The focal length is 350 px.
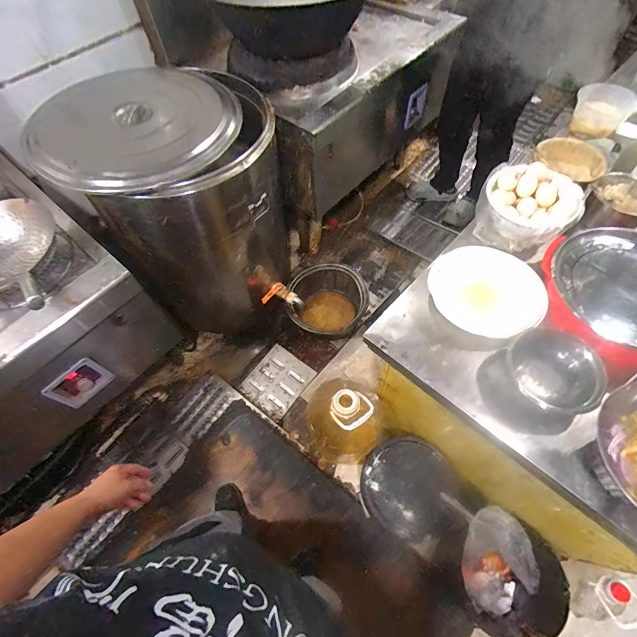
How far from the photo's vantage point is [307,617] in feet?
3.843

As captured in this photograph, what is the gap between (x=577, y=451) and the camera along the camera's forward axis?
0.654 m

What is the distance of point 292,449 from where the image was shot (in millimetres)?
1465

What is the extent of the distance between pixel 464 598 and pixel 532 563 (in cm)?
28.8

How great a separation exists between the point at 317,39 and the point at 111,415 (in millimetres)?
1724

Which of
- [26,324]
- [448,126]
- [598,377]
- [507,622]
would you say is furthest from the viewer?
[448,126]

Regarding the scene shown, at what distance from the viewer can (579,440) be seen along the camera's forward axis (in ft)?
2.160

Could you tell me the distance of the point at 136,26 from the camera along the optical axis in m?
1.402

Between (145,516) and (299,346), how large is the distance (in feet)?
3.049

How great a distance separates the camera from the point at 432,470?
1102mm

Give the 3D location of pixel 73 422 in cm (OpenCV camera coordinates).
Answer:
(-77.5, 32.8, 111.0)

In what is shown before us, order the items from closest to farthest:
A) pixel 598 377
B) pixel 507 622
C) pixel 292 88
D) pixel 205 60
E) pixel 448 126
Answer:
pixel 598 377 → pixel 507 622 → pixel 292 88 → pixel 205 60 → pixel 448 126

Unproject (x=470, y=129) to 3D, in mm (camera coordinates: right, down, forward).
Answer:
(826, -1028, 1906)

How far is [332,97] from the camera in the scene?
129.6cm

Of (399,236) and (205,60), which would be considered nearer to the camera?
(205,60)

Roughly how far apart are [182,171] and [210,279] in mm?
579

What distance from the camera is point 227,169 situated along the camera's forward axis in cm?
96.2

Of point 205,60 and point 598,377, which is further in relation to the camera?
point 205,60

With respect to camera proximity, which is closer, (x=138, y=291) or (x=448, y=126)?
(x=138, y=291)

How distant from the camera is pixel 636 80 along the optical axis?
4.046 feet

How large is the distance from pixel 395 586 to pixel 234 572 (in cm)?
111.2

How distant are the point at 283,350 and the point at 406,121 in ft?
3.944

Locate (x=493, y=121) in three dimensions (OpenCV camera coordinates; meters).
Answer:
(0.906, -1.021, 1.813)
